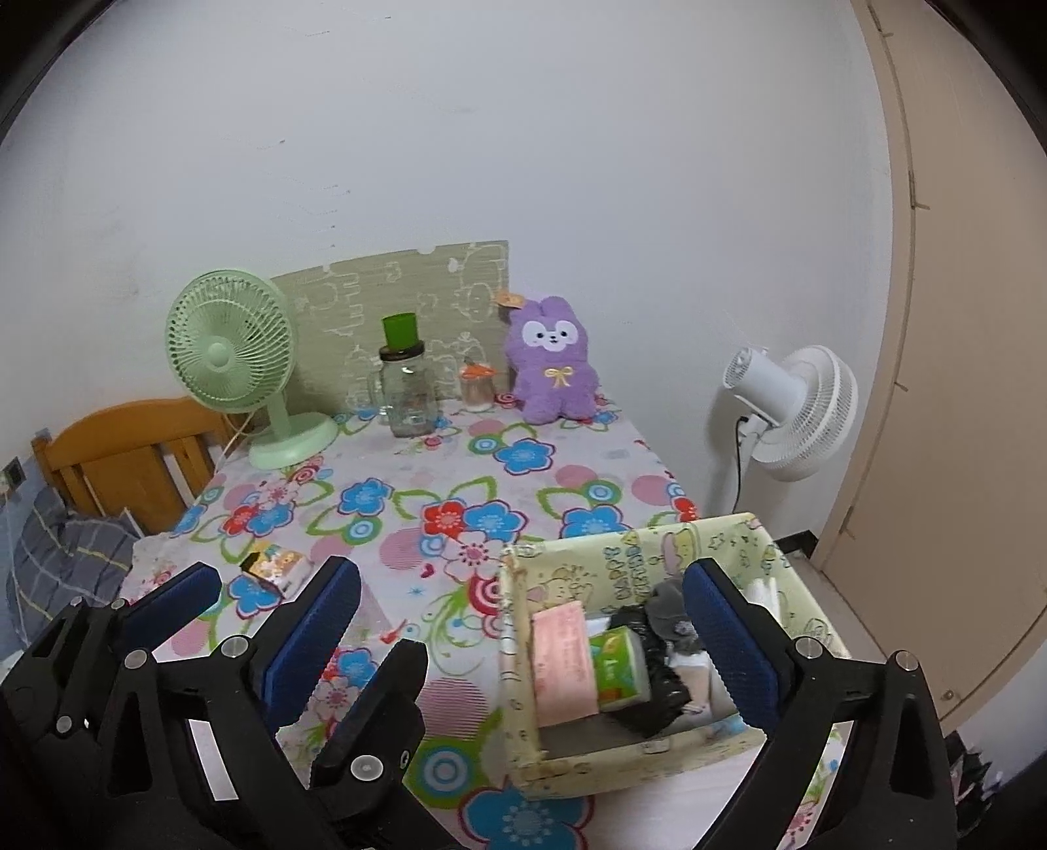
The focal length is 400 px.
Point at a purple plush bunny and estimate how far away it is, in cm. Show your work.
Position in the image: (547, 343)
Opposite edges: (515, 368), (587, 353)
Size in pixels = √((587 − 515)² + (368 − 353)²) = 74 px
True size ≈ 11.9 cm
Depth = focal length × true size / size in pixels = 400 × 11.9 / 74 = 64.3 cm
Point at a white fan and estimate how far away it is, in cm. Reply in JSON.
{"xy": [801, 399], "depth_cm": 62.3}
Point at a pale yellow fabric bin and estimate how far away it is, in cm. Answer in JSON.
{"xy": [605, 571], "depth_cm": 27.3}
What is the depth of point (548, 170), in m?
0.57
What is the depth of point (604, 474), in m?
0.50
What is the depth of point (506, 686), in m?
0.17
